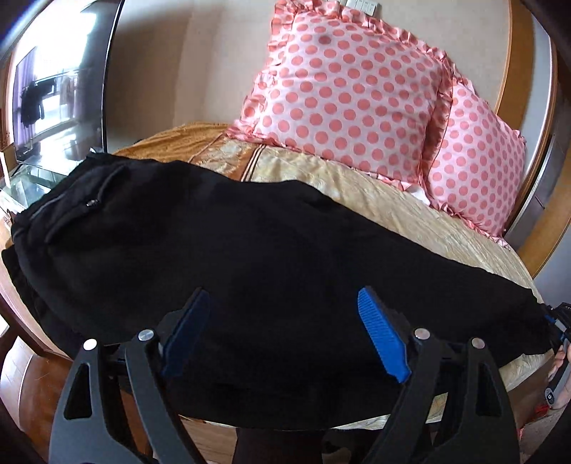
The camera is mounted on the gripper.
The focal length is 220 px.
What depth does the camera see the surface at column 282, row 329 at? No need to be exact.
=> 5 inches
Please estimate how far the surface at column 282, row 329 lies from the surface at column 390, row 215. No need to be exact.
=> 11 inches
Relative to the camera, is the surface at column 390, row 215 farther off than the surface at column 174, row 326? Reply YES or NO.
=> YES
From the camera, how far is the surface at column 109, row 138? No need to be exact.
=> 24 inches
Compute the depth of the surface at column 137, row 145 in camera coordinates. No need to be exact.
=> 13 inches
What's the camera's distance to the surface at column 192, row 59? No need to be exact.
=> 18 inches
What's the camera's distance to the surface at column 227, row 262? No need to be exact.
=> 7 inches
